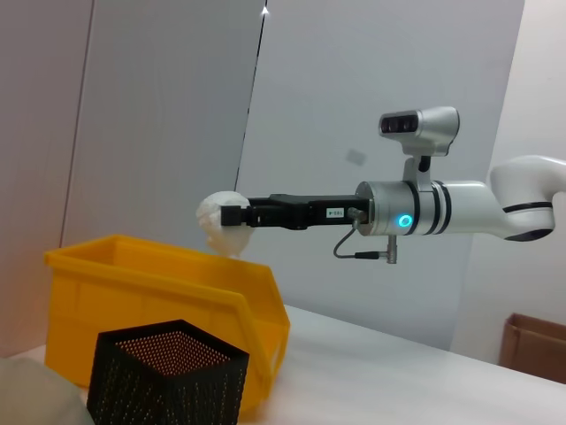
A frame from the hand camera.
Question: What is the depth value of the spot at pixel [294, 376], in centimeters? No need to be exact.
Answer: 60 centimeters from the camera.

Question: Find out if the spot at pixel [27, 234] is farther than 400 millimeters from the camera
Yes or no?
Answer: Yes.

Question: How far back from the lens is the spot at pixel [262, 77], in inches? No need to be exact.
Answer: I'd estimate 35 inches.

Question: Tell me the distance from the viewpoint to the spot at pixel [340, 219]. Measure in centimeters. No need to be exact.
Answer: 56 centimeters or so.

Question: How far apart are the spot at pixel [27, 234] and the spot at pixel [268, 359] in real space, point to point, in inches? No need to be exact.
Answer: Looks like 10 inches.

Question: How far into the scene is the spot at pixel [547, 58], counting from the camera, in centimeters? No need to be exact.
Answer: The depth is 226 centimeters.

